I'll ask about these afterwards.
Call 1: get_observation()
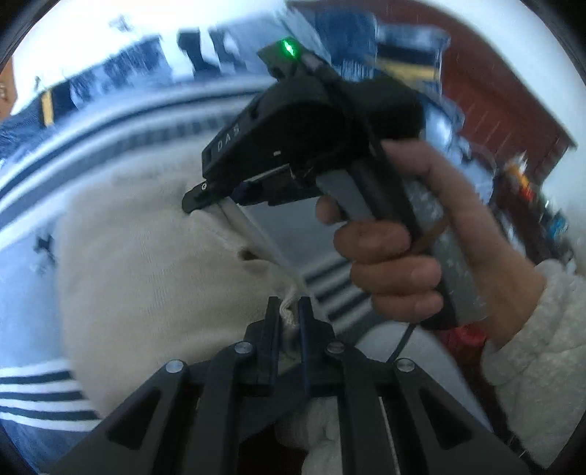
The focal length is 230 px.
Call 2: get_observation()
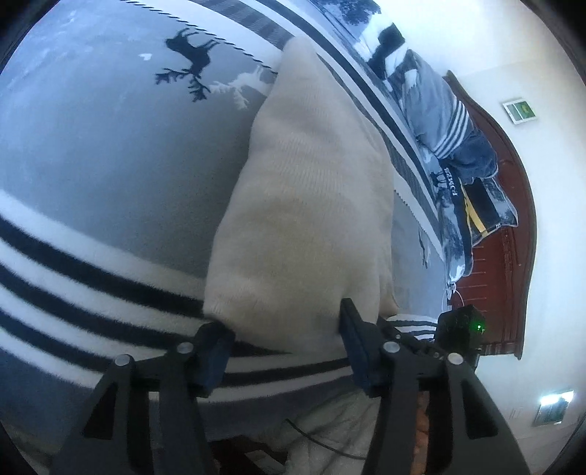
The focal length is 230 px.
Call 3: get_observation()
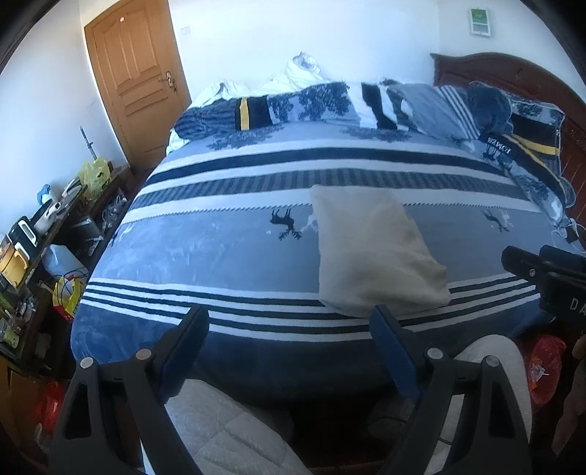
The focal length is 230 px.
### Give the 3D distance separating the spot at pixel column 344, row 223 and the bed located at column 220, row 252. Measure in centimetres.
About 26.2 cm

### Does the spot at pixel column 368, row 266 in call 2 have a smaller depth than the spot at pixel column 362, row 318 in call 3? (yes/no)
Yes

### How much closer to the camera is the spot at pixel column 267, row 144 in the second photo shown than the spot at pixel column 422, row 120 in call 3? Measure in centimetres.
60.6 cm

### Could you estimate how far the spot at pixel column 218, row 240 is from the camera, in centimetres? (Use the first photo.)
About 16.7 cm

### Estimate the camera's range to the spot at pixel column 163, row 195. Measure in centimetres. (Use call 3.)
About 65.4 cm

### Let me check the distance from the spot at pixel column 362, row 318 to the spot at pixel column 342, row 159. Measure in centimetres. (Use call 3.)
About 52.3 cm

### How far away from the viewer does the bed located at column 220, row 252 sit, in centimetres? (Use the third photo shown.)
About 45.0 cm

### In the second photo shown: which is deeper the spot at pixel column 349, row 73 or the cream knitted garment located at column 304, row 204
The spot at pixel column 349, row 73

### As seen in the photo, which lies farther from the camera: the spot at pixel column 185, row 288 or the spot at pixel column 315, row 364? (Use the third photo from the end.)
The spot at pixel column 185, row 288

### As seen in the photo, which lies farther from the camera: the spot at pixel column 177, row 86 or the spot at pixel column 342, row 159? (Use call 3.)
The spot at pixel column 177, row 86

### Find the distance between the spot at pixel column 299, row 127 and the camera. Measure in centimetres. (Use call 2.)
About 14.7 cm

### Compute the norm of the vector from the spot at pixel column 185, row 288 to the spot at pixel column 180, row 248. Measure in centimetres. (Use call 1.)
About 3.5 cm

